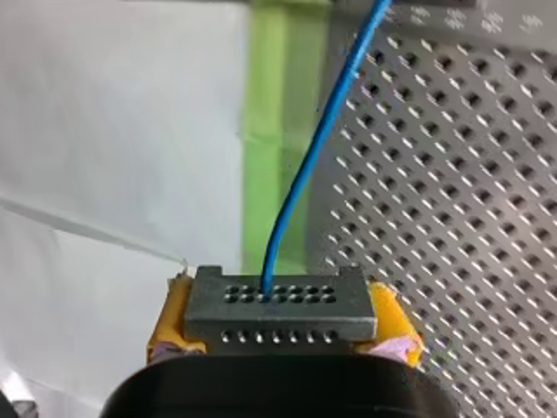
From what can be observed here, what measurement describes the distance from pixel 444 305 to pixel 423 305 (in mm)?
14

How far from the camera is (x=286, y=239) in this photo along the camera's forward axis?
0.39 meters

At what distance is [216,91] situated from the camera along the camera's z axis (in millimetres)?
362

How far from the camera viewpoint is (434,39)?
1.011 ft

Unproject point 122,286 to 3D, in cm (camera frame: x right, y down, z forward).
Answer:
(-14.3, 7.1, 47.7)

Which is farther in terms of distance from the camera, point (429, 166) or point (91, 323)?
point (91, 323)

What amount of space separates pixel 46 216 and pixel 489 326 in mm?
378

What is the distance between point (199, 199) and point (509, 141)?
8.64 inches

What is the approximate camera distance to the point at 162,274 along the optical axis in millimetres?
452

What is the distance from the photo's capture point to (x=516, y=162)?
1.059ft

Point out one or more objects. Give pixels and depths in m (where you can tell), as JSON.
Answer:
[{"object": "blue cable", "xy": [310, 157]}, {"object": "grey connector", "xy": [281, 305]}, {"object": "perforated desk", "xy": [510, 175], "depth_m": 0.327}]

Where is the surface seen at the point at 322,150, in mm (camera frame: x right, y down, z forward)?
(30, -40, 357)

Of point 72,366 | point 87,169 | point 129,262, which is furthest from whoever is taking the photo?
point 72,366

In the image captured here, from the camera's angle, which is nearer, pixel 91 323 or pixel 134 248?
pixel 134 248

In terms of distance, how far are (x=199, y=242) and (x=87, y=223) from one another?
110 mm

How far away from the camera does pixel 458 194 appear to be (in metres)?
0.34

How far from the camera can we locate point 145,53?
1.206 feet

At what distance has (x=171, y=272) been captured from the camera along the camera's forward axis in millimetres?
448
